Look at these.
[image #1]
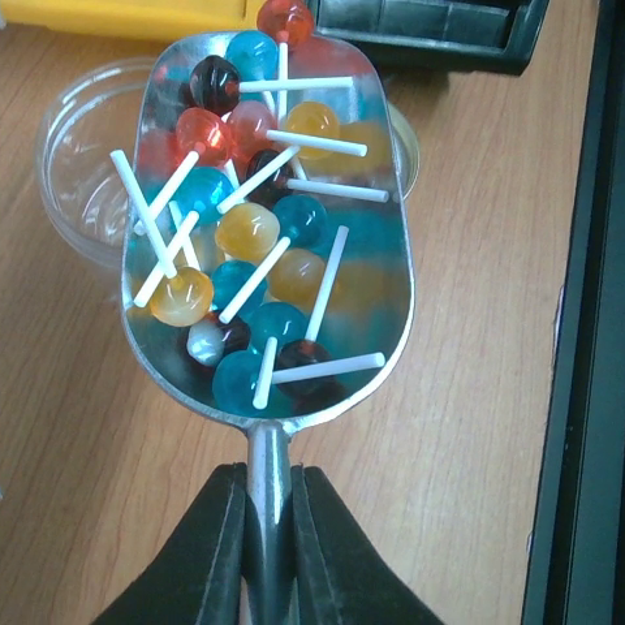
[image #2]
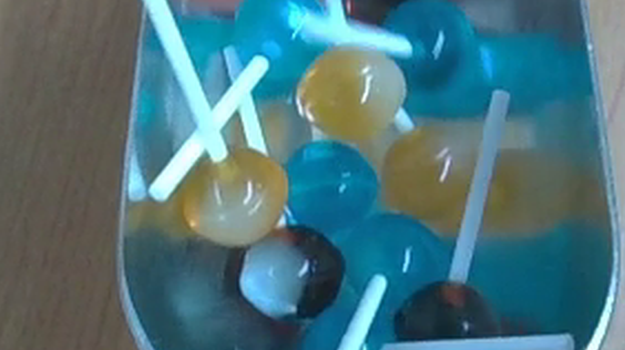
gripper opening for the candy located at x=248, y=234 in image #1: 0.013 m
